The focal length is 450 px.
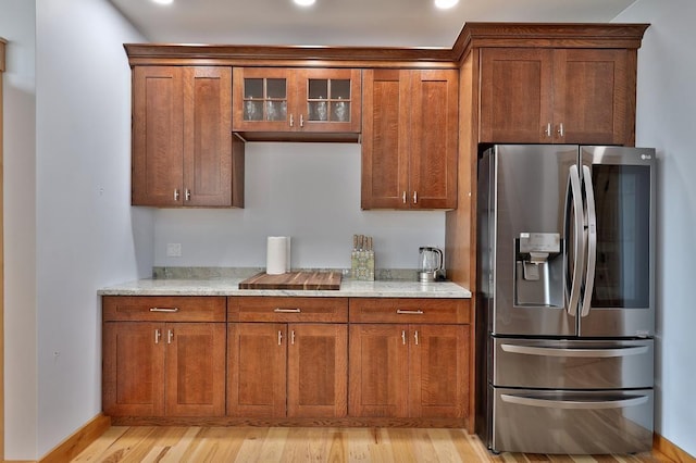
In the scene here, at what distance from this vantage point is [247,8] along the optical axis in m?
2.87

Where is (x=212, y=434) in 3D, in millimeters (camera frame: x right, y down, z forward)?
(-819, 1228, 2723)

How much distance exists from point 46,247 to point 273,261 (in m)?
1.45

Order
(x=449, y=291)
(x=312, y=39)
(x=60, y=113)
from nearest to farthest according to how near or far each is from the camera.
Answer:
(x=60, y=113), (x=449, y=291), (x=312, y=39)

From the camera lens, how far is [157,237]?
3.48 metres

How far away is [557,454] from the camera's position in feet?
8.30

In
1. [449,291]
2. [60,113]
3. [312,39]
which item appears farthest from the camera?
[312,39]

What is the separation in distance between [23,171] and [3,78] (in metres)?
0.45

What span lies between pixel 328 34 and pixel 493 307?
2186 mm

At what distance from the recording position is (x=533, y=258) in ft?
8.13

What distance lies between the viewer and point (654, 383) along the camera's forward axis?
2.56 meters

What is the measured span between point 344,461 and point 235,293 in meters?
1.14

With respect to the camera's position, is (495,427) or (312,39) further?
(312,39)

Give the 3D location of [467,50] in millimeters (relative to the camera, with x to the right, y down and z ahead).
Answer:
(748, -1137, 2824)

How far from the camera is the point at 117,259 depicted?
2955mm

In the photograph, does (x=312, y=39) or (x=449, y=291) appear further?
(x=312, y=39)

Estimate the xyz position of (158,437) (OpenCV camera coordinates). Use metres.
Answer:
(-1.13, 1.22, 2.67)

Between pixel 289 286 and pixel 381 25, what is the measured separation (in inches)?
73.9

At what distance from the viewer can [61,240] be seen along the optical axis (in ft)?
7.74

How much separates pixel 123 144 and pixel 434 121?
2095 millimetres

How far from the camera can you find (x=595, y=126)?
2699 millimetres

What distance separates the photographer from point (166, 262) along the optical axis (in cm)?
347

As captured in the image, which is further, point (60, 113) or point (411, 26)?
point (411, 26)
